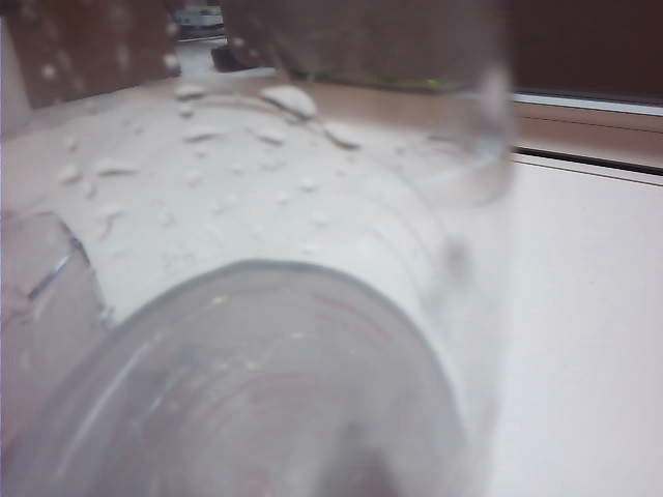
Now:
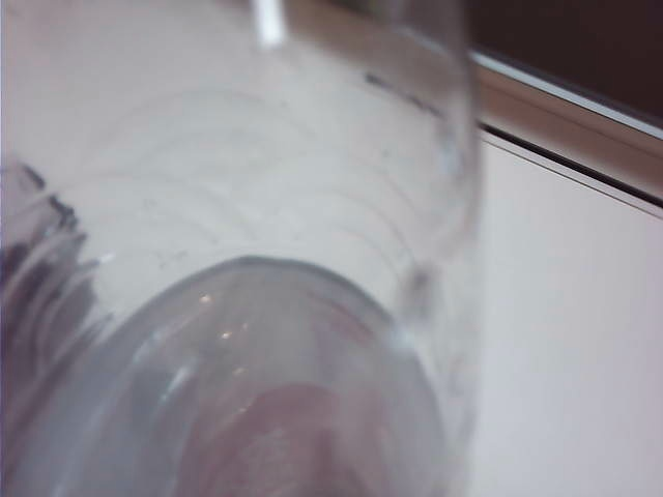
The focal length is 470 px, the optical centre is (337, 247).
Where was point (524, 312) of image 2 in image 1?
[624, 329]
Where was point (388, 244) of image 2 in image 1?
[454, 279]
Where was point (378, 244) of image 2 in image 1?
[442, 280]
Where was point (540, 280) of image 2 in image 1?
[643, 293]
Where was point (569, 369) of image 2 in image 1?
out of view
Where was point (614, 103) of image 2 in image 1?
out of view
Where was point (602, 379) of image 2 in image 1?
out of view
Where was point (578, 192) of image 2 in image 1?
out of view
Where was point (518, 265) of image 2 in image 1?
[613, 281]
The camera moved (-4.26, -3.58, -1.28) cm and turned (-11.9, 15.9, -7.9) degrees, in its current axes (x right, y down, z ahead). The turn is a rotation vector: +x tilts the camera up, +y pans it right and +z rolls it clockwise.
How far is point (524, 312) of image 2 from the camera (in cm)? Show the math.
Match in image 1: (624, 329)
Lens distortion: small
Corrected for the turn = (624, 329) rotated by (11.9, -15.9, 7.9) degrees = (458, 252)
Disparity in x = 458 − 524 = -66 px
Pixels from centre = 458 − 337 = 121 px
Depth = (focal length × move right − pixels from centre × move ahead) / disparity = (470 × (-4.26) − 121 × (-1.28)) / (-66) = (-2002.2 − (-154.88)) / (-66) = -1847.32 / (-66) = 28.0 cm
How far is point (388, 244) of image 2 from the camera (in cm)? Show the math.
Match in image 1: (454, 279)
Lens distortion: small
Corrected for the turn = (454, 279) rotated by (11.9, -15.9, 7.9) degrees = (323, 188)
Disparity in x = 323 − 388 = -65 px
Pixels from centre = 323 − 337 = -14 px
Depth = (focal length × move right − pixels from centre × move ahead) / disparity = (470 × (-4.26) − (-14) × (-1.28)) / (-65) = (-2002.2 − 17.92) / (-65) = -2020.12 / (-65) = 31.1 cm
